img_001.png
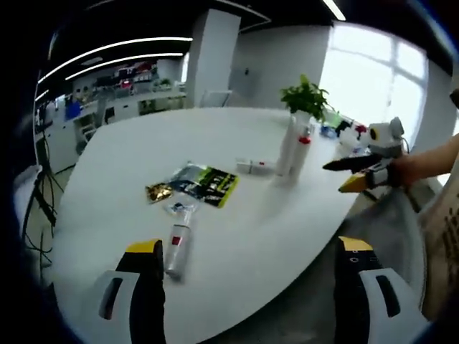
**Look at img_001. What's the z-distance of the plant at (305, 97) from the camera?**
Roughly 0.902 m.

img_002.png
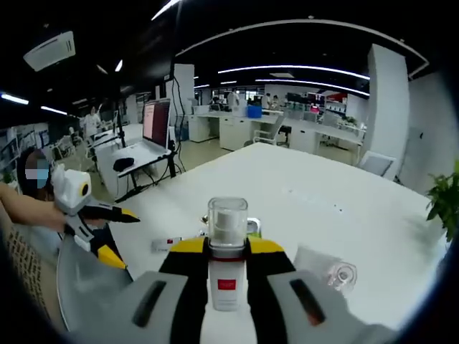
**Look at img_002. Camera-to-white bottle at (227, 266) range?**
Roughly 0.098 m.

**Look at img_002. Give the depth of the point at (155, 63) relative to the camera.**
Roughly 0.404 m.

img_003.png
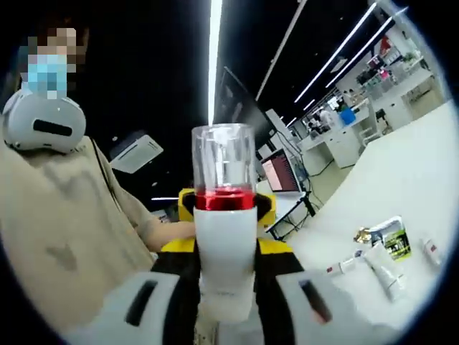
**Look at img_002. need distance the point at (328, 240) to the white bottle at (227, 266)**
Roughly 0.396 m.

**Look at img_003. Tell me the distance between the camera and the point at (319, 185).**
Roughly 2.771 m.

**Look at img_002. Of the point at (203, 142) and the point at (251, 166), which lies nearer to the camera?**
The point at (251, 166).

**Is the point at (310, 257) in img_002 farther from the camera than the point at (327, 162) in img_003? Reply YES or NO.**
NO.

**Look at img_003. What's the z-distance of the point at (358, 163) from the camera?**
Roughly 0.706 m.

